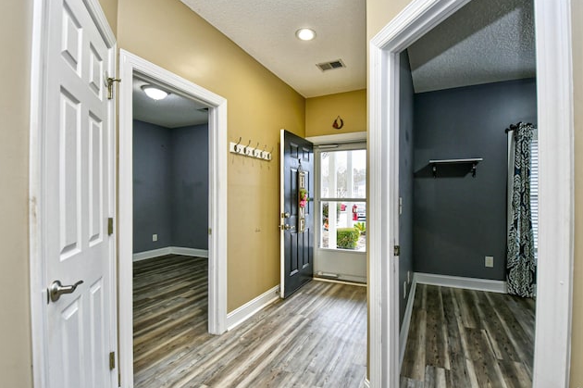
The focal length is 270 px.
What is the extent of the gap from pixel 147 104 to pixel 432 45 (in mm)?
4247

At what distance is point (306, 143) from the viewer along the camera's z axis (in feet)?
13.1

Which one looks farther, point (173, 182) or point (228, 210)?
point (173, 182)

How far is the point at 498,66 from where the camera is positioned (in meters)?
3.18

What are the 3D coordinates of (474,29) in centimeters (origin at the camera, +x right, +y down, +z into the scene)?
(165, -148, 244)

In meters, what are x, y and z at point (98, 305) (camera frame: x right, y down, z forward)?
(-1.04, 0.60, 1.47)

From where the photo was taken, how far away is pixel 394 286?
1.65m

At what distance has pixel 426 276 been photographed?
403cm

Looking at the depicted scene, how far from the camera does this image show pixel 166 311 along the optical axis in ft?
10.1

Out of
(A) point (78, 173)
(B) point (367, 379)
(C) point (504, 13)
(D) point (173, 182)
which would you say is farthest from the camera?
(D) point (173, 182)

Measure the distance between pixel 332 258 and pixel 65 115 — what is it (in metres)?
3.75

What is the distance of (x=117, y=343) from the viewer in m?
1.68

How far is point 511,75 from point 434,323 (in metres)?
3.19

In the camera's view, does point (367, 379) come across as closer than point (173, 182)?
Yes

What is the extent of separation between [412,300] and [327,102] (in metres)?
3.00

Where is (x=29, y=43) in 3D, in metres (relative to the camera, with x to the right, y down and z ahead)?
(-0.82, -0.47, 0.85)

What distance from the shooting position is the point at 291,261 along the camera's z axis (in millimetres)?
3551

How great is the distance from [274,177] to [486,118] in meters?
3.01

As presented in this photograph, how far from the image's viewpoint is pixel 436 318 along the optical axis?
2.94m

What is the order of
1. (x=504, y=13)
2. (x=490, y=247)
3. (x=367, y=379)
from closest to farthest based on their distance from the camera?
(x=367, y=379)
(x=504, y=13)
(x=490, y=247)

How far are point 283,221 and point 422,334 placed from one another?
72.7 inches

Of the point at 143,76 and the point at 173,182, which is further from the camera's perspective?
the point at 173,182

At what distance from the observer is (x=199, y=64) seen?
7.66 ft
